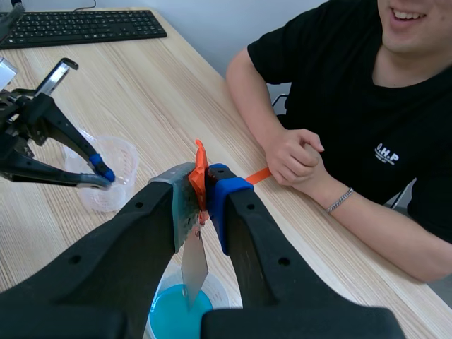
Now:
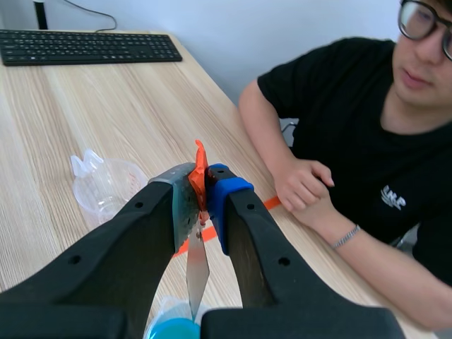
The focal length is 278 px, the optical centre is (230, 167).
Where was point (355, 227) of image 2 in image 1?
[349, 190]
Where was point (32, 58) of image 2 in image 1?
[10, 41]
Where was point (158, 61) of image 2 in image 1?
[142, 38]
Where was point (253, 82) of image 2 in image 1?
[241, 52]
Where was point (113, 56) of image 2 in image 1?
[95, 35]
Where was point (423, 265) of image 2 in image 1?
[416, 221]
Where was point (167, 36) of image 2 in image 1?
[149, 11]
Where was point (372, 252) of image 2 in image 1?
[366, 212]
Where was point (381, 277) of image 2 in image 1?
[375, 236]
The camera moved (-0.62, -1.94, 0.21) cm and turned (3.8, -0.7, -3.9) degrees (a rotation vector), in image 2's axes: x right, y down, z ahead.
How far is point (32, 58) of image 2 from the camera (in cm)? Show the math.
Same point in image 1: (10, 41)
Lens distortion: small
With the camera's turn undone = (10, 41) rotated by (-3.8, 0.7, 3.9) degrees = (30, 50)
Parallax in y = 50 - 58 = -8 px, too small to triangulate
Depth by eye ≈ 59.2 cm
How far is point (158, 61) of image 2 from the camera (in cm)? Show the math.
Same point in image 1: (142, 38)
Lens distortion: small
With the camera's turn undone = (142, 38) rotated by (-3.8, 0.7, 3.9) degrees = (156, 55)
Parallax in y = 55 - 61 = -6 px, too small to triangulate
Depth by eye ≈ 74.9 cm
